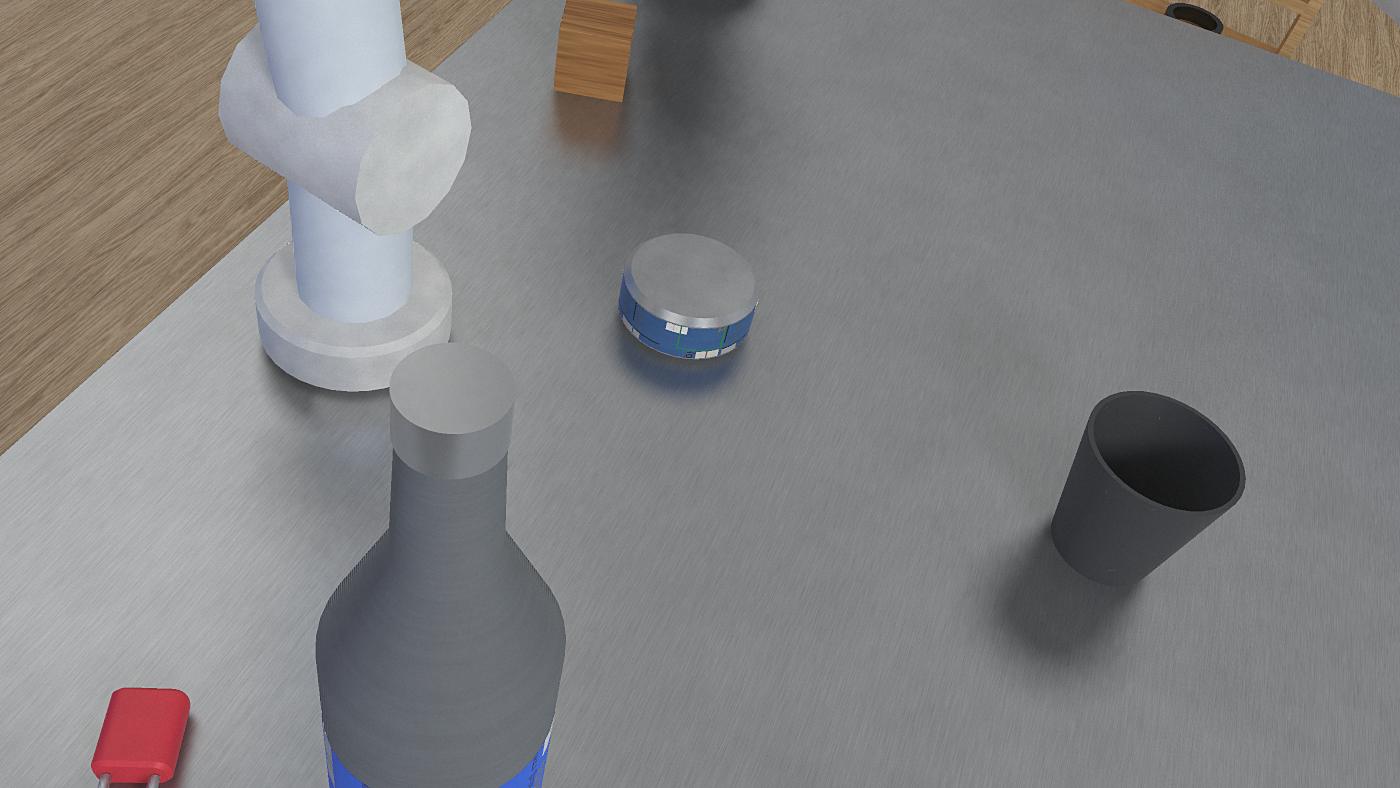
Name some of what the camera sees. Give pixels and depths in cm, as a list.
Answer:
- block (594, 48): 88.1 cm
- can (688, 296): 72.6 cm

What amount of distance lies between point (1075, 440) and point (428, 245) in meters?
0.425

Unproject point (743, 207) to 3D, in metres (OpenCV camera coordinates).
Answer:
(0.031, -0.132, 0.852)

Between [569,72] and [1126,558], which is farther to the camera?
[569,72]

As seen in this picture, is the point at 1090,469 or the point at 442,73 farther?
the point at 442,73

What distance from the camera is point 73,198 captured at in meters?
1.895

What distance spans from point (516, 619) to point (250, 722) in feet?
0.835

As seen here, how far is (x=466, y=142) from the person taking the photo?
0.623 meters

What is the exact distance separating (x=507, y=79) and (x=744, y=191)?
20.3 cm

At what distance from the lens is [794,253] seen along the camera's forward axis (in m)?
0.827

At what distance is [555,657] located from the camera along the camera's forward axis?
1.214ft

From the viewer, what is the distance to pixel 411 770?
14.08 inches

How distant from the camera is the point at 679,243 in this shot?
0.758 meters

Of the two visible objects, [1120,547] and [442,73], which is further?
[442,73]

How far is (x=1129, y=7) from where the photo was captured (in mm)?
1173

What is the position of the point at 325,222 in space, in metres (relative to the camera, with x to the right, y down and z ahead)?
(-0.190, -0.087, 0.613)

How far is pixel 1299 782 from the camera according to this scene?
2.008 ft

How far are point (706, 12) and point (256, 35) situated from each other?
521mm
